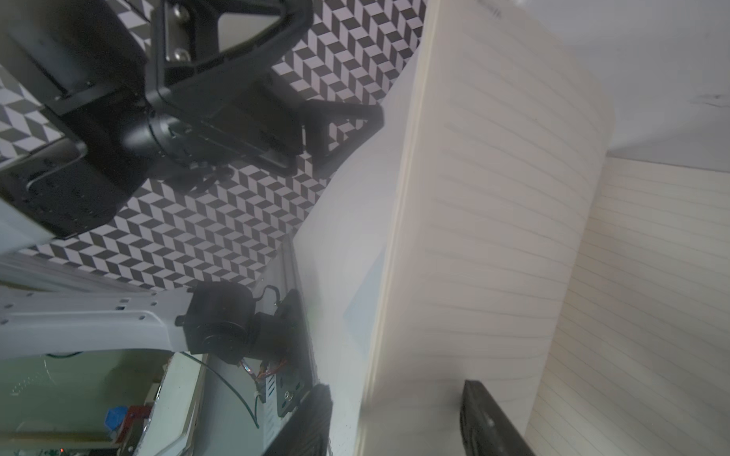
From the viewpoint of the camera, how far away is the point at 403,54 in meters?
0.56

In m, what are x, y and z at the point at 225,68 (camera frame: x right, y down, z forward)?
(-0.070, -0.074, 0.135)

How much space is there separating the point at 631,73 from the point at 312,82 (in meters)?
0.47

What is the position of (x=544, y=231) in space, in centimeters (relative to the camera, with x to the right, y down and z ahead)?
(7.7, 0.2, 11.3)

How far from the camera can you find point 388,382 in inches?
2.95

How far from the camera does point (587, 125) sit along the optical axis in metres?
0.12

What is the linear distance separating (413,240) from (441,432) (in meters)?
0.07

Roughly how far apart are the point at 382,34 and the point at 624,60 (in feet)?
1.44

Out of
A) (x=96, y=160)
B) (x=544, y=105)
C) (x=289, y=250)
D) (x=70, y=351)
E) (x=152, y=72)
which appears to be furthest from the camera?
(x=289, y=250)

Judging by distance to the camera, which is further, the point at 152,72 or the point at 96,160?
the point at 96,160

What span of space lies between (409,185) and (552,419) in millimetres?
166

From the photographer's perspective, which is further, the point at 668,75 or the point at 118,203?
the point at 118,203

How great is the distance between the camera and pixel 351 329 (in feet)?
1.00

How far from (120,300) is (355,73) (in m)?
0.52

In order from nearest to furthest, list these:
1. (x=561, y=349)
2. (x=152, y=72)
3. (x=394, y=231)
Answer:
(x=394, y=231)
(x=152, y=72)
(x=561, y=349)

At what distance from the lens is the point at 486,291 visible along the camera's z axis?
0.309 ft

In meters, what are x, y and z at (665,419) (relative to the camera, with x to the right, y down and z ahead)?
(0.141, 0.084, 0.121)

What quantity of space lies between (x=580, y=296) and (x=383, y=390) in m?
0.15

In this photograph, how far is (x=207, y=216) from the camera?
559 millimetres

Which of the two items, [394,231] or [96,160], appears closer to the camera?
[394,231]

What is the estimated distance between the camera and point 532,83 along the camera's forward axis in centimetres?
10.1

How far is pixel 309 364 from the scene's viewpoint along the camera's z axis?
0.33 metres

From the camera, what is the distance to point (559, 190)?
0.12m
